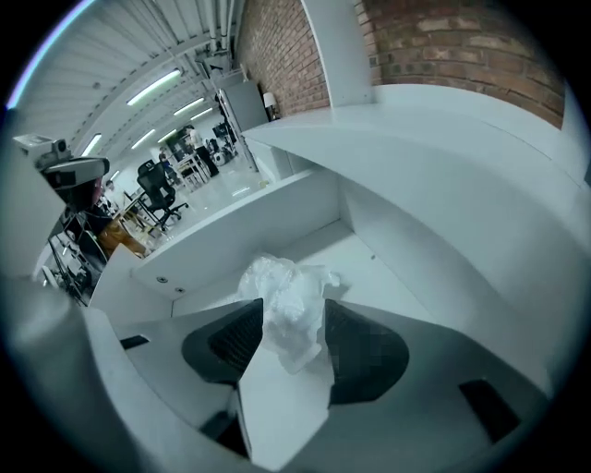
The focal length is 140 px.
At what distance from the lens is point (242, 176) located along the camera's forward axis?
2295 millimetres

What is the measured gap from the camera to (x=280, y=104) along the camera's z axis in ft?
4.392

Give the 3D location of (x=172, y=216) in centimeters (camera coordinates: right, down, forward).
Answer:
(-239.5, -34.5, 216.9)

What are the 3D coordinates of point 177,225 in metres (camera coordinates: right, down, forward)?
(-1.872, -0.136, 1.821)

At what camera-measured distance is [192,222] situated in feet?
5.632

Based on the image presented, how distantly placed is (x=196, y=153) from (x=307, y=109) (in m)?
3.067

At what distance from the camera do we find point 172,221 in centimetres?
202.1

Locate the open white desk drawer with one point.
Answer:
[379,269]

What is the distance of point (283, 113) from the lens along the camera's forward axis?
55.52 inches

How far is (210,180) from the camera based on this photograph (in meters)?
2.943

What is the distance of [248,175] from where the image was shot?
2222 mm

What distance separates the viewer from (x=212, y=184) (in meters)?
2.638
